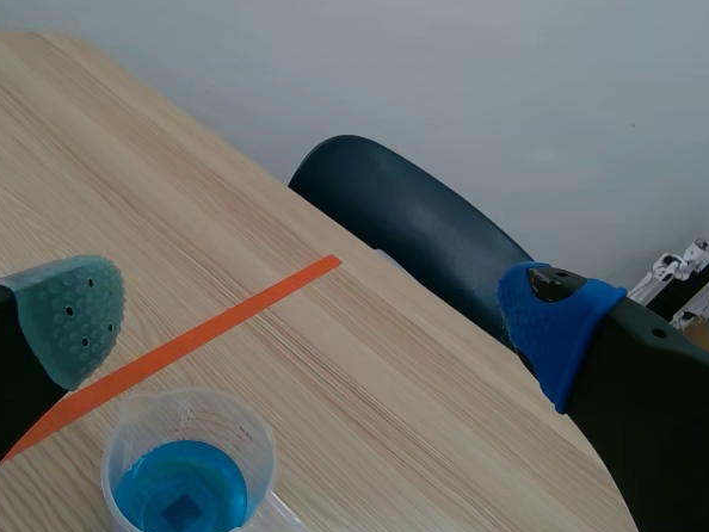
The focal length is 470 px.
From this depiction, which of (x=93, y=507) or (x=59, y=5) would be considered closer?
(x=93, y=507)

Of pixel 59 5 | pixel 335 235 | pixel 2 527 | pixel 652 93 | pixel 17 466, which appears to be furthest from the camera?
pixel 652 93

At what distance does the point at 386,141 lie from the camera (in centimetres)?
123.9

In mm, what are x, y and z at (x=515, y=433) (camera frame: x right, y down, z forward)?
(163, 170, 472)

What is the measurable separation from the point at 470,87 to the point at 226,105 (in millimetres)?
607

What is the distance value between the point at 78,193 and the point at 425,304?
0.418 metres

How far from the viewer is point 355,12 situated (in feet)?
3.379

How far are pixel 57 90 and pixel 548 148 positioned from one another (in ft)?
3.836

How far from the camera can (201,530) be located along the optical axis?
30.0cm

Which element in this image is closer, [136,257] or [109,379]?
[109,379]

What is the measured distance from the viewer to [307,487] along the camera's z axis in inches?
14.01

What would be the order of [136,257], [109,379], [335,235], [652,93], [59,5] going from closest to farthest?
[109,379]
[136,257]
[335,235]
[59,5]
[652,93]

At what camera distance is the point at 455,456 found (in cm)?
42.5

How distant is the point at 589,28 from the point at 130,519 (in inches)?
51.51

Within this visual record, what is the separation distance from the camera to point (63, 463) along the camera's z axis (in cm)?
31.0

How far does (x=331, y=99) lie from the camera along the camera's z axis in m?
1.145

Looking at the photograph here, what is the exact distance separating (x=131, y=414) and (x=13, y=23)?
1.051 meters

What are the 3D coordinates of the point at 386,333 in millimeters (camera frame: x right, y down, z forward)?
(35, 74, 517)

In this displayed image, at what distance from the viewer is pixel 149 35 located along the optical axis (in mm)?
989

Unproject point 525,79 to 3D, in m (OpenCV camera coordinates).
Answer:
(0.435, -0.475, 1.177)

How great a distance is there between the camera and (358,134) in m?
1.212

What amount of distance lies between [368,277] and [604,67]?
3.300 feet

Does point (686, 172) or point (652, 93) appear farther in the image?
point (686, 172)
